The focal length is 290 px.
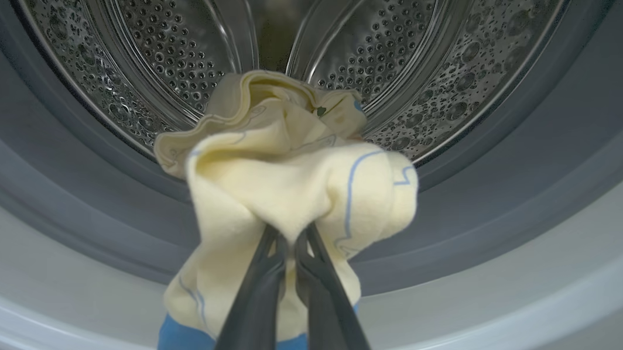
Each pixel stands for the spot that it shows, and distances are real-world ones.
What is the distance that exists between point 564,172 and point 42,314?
10.95 inches

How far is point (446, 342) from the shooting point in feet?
0.63

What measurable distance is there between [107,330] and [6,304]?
5.3 cm

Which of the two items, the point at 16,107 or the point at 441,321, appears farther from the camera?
the point at 441,321

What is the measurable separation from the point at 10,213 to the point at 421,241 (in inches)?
7.58

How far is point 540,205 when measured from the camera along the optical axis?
14.1cm

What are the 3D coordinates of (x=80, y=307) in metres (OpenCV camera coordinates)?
(-0.126, 0.073, 0.143)

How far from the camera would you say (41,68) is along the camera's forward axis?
0.454ft

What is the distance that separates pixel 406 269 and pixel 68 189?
6.47 inches

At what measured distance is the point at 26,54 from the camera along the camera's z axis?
131 mm

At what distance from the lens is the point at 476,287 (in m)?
0.17

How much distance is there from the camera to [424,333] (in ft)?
0.62

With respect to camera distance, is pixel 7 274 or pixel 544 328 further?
pixel 544 328

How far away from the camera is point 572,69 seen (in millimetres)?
154

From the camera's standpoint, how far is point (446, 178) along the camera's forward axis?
0.607ft

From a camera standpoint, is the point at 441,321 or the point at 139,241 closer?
the point at 139,241

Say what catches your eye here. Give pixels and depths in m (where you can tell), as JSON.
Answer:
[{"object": "washing machine", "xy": [4, 281], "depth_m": 0.127}, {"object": "clothes", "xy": [279, 176]}, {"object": "perforated steel drum", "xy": [161, 54]}, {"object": "grey gasket", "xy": [62, 181], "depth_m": 0.113}]

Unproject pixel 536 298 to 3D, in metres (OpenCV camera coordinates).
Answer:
(0.137, 0.075, 0.179)
